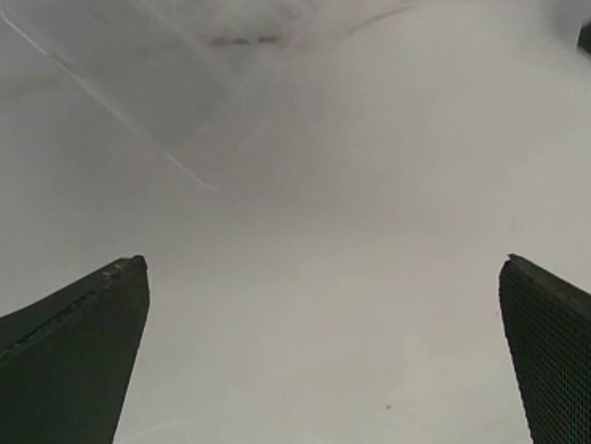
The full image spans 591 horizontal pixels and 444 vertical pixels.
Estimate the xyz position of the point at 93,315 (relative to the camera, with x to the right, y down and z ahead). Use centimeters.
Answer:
(-3.8, 1.7, 12.0)

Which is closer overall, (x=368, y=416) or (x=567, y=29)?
(x=368, y=416)

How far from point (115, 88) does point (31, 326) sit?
0.122 m

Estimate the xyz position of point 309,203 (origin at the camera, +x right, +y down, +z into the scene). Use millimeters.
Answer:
(5, -7, 229)

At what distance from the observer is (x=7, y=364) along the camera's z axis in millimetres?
89

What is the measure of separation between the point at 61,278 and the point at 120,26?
84 millimetres

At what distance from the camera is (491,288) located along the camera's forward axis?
0.845ft

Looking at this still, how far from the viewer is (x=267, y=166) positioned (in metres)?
0.224

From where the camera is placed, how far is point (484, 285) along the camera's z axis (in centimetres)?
25.6

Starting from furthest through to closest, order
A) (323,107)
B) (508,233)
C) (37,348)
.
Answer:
1. (508,233)
2. (323,107)
3. (37,348)

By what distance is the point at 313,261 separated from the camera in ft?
0.755

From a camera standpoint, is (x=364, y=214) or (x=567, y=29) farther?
(x=567, y=29)

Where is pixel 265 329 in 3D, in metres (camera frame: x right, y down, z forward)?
(-0.010, 0.038, 0.224)

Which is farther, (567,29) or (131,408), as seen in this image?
(567,29)

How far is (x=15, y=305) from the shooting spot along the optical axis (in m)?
0.197

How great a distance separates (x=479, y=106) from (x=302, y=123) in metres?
0.081

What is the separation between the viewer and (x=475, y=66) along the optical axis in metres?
0.256

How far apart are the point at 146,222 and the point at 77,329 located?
0.100 metres

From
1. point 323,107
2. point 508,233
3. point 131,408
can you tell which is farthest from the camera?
point 508,233

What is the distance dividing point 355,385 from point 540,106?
14.5 centimetres

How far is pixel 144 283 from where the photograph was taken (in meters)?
0.154

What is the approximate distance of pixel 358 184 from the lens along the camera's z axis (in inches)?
9.31

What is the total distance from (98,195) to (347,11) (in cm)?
11.4
